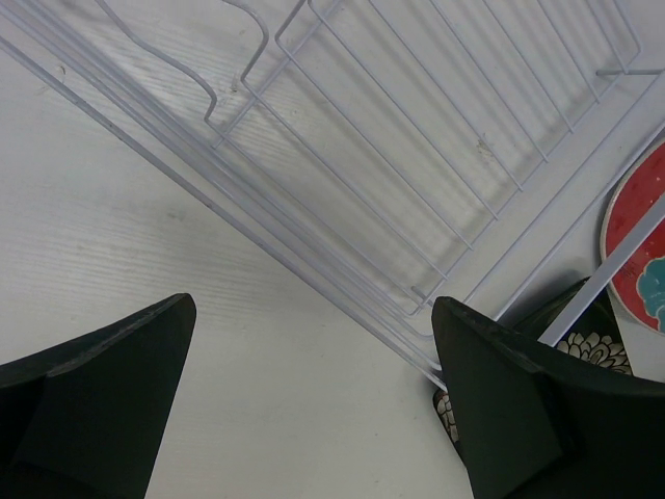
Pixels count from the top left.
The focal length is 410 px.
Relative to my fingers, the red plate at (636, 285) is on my right.
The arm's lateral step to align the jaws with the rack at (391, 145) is 0.050 metres to the right.
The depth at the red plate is 0.377 metres.
